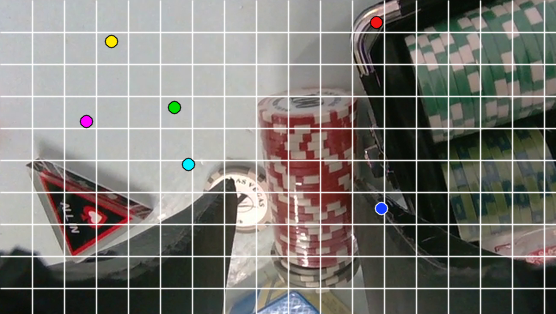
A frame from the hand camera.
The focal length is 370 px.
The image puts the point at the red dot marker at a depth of 11.6 centimetres.
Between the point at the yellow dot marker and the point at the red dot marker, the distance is 12.4 centimetres.
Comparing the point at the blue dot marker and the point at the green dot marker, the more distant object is the point at the green dot marker.
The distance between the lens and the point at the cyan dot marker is 19.5 centimetres.
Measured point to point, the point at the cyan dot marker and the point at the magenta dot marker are 5.8 centimetres apart.
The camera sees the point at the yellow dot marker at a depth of 17.4 centimetres.
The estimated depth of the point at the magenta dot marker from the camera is 19.6 centimetres.
